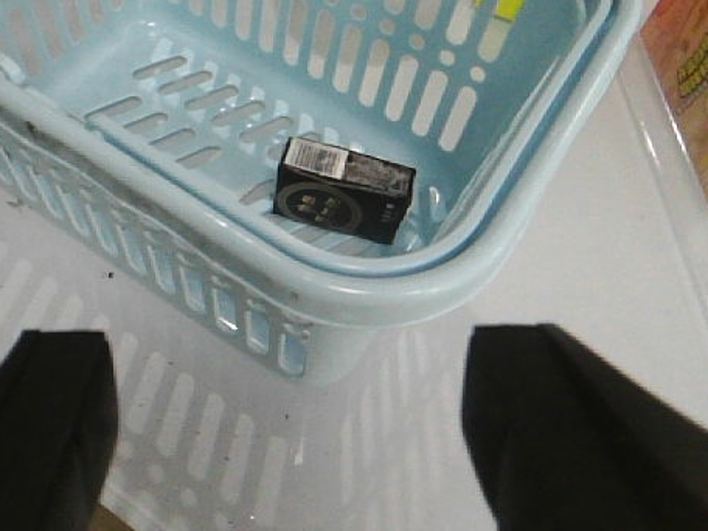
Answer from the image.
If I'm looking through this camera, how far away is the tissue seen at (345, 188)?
405 millimetres
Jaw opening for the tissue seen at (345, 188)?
72 millimetres
